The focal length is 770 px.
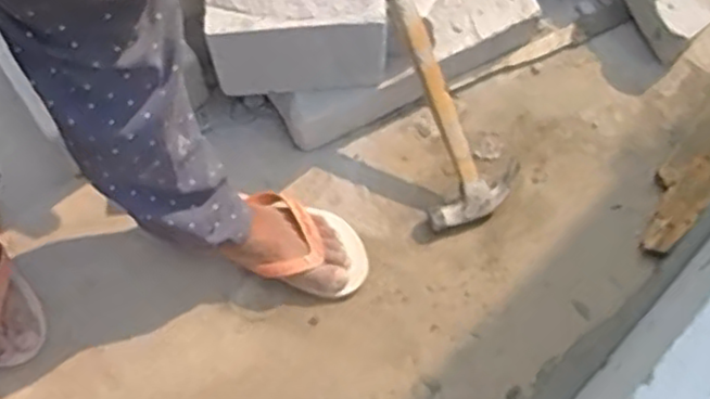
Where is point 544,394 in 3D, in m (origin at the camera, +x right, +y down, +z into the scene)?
(0.217, 0.221, 0.880)

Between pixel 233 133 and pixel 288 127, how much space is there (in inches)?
3.72

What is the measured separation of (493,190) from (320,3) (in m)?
0.31

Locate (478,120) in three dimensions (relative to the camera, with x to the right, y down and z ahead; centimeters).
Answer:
(17.0, -10.9, 103.9)

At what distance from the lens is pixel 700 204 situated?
0.97 meters

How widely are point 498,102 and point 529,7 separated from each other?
13.6 cm

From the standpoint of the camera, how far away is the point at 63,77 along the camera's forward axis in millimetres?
646

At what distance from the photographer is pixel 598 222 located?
0.98 m

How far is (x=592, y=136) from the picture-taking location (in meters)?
1.03

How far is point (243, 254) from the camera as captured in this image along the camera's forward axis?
0.90 metres

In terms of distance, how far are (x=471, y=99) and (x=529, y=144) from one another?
103 millimetres

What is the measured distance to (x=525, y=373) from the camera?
2.928 feet

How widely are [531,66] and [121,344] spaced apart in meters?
0.66

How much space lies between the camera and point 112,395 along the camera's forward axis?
0.88m

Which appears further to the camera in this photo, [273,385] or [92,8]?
[273,385]

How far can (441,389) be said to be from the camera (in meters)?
0.88

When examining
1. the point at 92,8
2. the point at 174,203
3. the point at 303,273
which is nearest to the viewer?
the point at 92,8

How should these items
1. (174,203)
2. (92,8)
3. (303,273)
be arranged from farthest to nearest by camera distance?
(303,273) > (174,203) > (92,8)

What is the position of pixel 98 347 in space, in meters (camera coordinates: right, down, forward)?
(-0.295, 0.169, 0.904)

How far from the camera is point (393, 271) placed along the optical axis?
0.95 metres

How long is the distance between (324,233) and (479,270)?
19.7 cm
